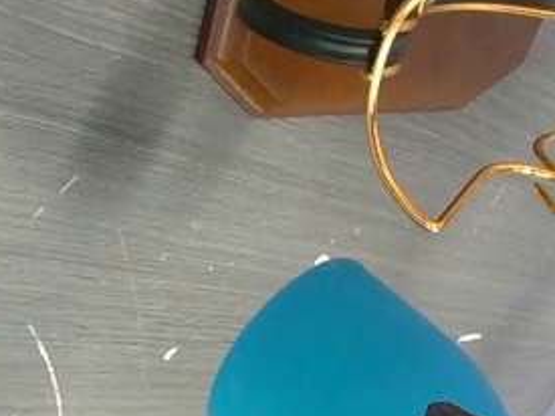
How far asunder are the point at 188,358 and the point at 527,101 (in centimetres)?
26.3

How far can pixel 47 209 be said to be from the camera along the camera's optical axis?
0.333 m

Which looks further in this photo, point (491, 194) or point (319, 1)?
point (491, 194)

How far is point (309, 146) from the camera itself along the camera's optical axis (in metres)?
0.415

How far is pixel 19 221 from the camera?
1.074ft

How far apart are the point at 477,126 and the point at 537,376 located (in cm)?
39.9

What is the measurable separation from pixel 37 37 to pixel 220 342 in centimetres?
22.4

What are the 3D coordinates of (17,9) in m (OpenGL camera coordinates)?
(-0.092, 0.070, -0.283)

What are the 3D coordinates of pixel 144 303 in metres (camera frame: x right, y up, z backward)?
(-0.069, -0.049, -0.401)

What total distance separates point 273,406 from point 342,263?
0.063 metres

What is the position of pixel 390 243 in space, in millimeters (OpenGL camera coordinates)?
(70, -23, -509)

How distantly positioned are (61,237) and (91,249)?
0.019 meters

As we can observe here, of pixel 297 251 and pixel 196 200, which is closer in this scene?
pixel 196 200

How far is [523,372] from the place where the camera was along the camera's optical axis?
2.529 feet

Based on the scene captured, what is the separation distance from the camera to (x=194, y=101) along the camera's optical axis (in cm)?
35.3

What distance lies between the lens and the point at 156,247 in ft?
1.265

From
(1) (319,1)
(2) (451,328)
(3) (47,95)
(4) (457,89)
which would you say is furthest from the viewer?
(2) (451,328)

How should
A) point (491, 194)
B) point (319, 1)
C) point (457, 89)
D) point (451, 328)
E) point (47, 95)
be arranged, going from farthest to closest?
point (451, 328)
point (491, 194)
point (457, 89)
point (319, 1)
point (47, 95)

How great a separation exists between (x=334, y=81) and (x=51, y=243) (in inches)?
5.84

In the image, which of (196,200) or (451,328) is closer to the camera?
(196,200)

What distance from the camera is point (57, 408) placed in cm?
40.2

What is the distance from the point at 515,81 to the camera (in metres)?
0.495

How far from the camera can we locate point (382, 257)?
20.17 inches
